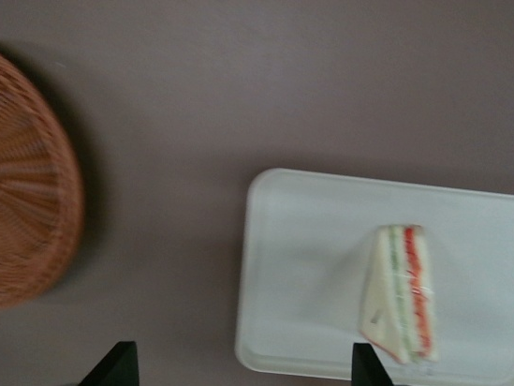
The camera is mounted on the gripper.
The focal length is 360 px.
Query: Teleop here — fingers closer to the basket at (14,188) or the tray at (301,243)?
A: the tray
B: the basket
Result: A
Query: lateral delta fingertips to the sandwich at (401,289)
A: right 14.5 cm
B: left 14.5 cm
Result: A
Query: Forward distance along the gripper's pointing direction, fingertips to the sandwich at (401,289)?
A: 182.0 cm
B: 20.9 cm
C: 43.0 cm
D: 88.4 cm
Result: B
